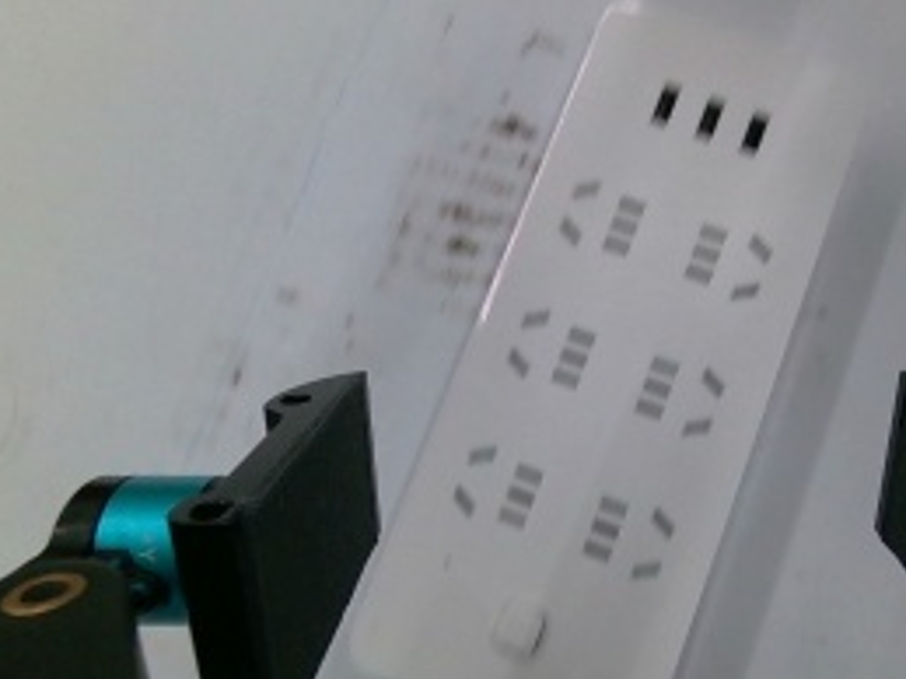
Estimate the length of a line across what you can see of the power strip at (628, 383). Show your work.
Actual size ~ 8.4 cm
Opposite edges: (480, 327), (755, 432)
Size in pixels = sqrt((755 - 480)**2 + (432 - 327)**2) = 294 px
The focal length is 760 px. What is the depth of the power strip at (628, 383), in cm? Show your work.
Distance = focal length * actual size / size in pixels = 760 * 8.4 / 294 = 21.7 cm
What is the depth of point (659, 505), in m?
0.211
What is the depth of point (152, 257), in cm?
25.9
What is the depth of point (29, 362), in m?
0.256
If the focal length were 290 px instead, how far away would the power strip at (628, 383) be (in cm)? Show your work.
Distance = focal length * actual size / size in pixels = 290 * 8.4 / 294 = 8.3 cm
